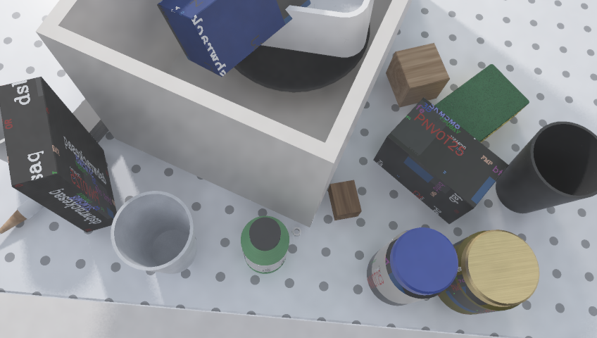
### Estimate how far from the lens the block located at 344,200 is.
Approx. 56.6 cm

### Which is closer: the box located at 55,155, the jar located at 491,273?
The box

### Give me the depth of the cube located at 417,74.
Approx. 59.5 cm

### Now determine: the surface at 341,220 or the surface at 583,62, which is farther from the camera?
The surface at 583,62

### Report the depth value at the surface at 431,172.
Approx. 52.9 cm

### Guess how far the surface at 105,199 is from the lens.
Approx. 53.2 cm

